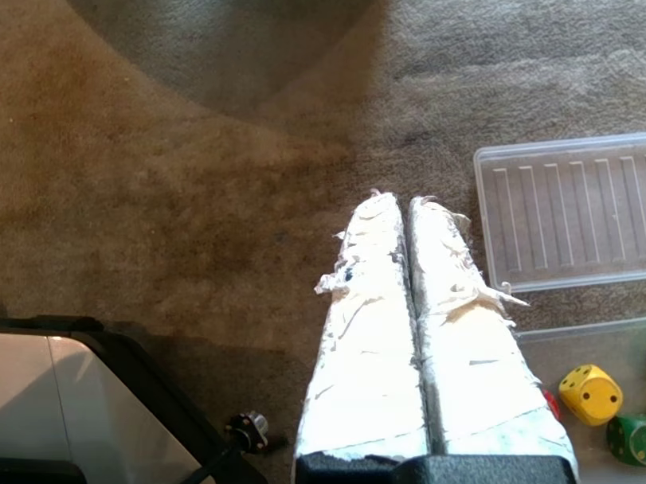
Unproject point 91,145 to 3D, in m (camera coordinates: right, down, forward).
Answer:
(-0.294, -0.123, 0.672)

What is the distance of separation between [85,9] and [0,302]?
396 millimetres

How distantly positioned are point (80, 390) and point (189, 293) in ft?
0.83

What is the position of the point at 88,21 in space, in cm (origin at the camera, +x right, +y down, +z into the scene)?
(-31.0, -29.3, 69.8)

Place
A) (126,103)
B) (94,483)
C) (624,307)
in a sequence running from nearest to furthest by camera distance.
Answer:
(94,483) → (624,307) → (126,103)

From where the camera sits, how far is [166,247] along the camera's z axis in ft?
2.12

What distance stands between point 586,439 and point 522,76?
1.480ft

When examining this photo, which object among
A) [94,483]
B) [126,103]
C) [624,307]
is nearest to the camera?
[94,483]

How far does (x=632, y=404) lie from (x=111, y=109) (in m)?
0.74

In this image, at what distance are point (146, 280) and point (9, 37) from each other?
38.0 centimetres

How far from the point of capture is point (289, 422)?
0.60 meters

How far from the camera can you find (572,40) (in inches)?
25.45

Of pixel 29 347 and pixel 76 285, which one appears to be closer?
pixel 29 347

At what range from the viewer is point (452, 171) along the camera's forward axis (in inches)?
24.85

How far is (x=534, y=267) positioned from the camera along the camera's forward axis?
0.60 metres

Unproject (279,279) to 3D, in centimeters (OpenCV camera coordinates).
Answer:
(-5.2, 4.5, 62.8)

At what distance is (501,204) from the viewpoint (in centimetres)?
61.6

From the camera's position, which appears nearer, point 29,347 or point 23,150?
point 29,347

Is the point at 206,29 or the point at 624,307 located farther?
the point at 206,29

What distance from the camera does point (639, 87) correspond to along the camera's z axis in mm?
631

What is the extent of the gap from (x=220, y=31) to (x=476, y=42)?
13.23 inches

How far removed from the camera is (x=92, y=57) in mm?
690

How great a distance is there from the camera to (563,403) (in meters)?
0.57
